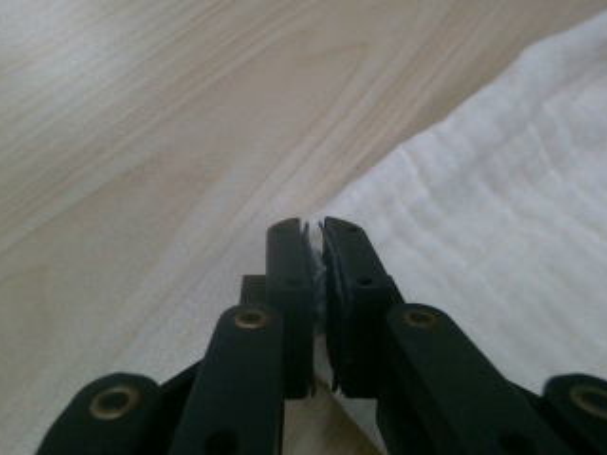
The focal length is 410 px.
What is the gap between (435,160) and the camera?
0.125 m

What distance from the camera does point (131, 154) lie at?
129 mm

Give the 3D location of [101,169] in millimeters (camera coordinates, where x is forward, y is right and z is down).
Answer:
(126, -64, -18)

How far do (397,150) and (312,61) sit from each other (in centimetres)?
4.8

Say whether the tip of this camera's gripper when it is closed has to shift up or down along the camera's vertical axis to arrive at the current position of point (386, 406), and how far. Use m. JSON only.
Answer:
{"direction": "down", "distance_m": 0.024}

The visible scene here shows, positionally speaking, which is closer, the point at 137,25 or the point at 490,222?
the point at 490,222

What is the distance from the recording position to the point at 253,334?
2.63 inches

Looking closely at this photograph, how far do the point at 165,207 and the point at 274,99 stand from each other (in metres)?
0.055

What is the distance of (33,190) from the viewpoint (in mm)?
121

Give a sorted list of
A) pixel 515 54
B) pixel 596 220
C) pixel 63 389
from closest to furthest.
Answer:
pixel 63 389, pixel 596 220, pixel 515 54

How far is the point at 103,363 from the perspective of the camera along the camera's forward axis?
0.103m

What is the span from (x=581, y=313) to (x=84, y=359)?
0.453ft

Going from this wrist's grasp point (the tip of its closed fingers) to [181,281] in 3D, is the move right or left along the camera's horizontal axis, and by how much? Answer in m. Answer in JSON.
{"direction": "left", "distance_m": 0.036}

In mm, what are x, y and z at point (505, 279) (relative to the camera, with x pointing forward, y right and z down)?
(125, 59, 15)

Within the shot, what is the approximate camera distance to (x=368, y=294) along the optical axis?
2.94 inches

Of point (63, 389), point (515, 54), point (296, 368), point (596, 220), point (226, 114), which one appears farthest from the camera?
point (515, 54)

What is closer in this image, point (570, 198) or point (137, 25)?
point (570, 198)

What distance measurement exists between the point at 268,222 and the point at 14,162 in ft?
0.274

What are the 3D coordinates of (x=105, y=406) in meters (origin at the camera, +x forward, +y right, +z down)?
(0.055, -0.028, 0.025)

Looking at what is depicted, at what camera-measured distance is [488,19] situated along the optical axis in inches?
6.80

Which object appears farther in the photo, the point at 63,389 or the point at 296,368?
the point at 63,389

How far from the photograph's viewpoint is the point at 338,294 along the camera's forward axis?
0.080m

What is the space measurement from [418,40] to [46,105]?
5.48 inches

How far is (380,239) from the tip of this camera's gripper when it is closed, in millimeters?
20

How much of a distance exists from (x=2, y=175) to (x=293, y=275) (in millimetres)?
104

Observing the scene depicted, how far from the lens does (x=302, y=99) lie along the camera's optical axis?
14.6 cm

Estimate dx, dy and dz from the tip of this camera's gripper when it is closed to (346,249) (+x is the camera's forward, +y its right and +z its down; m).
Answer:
(-0.027, 0.008, -0.003)
